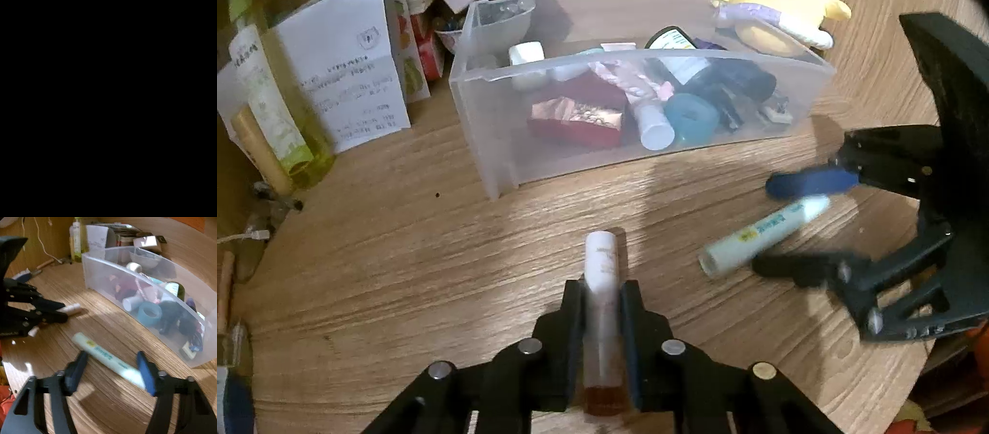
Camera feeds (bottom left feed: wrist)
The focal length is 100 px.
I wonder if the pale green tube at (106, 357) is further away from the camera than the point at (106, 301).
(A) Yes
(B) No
(B) No
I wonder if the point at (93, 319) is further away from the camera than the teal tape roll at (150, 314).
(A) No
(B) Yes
(B) Yes
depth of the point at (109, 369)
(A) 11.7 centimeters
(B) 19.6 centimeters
(A) 11.7 centimeters
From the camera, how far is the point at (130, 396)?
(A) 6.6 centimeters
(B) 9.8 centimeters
(B) 9.8 centimeters
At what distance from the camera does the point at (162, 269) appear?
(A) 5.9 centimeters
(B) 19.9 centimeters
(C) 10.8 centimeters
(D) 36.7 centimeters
(B) 19.9 centimeters
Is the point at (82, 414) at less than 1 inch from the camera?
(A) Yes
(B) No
(B) No
